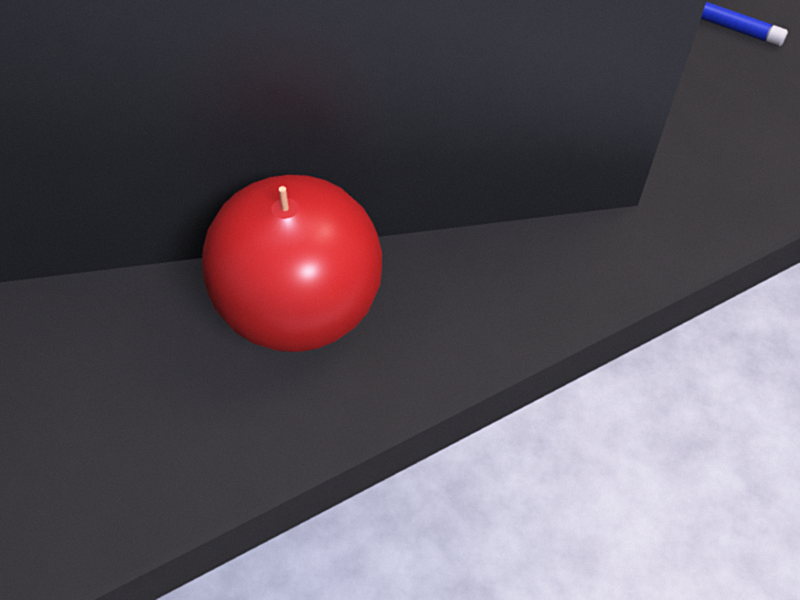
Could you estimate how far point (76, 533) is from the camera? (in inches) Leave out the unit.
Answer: 12.3
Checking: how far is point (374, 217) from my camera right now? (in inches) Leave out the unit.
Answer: 15.0
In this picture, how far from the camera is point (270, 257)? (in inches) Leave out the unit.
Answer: 12.2
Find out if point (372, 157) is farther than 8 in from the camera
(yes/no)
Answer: yes
